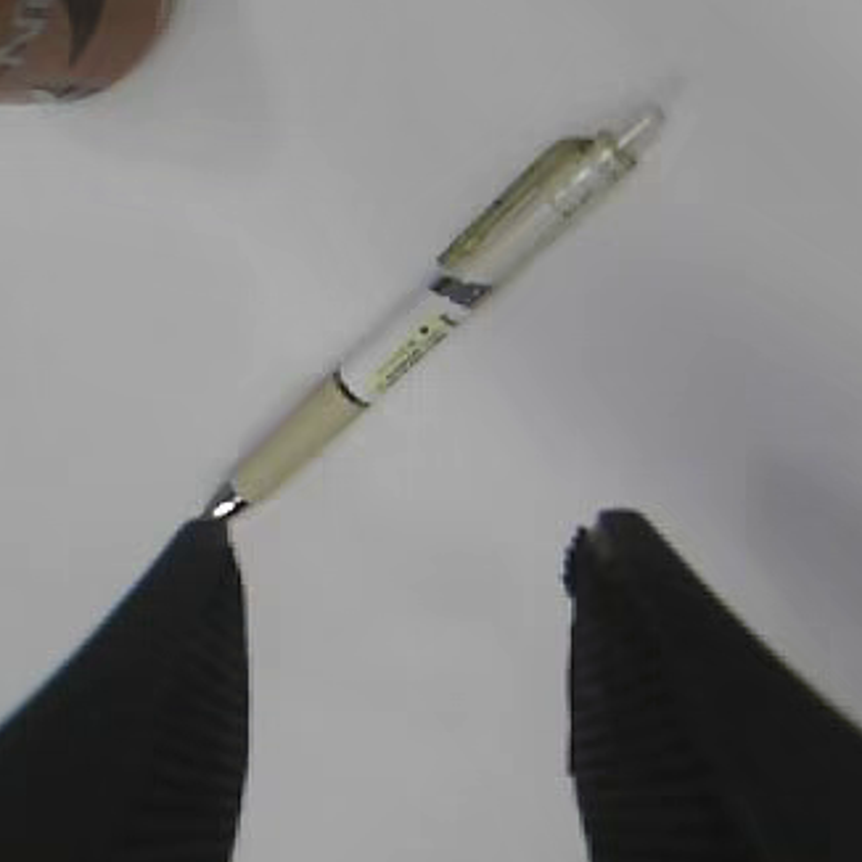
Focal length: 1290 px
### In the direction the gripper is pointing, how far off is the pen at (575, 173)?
0.17 m.

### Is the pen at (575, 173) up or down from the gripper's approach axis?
Down.

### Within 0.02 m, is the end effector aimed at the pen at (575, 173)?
No.

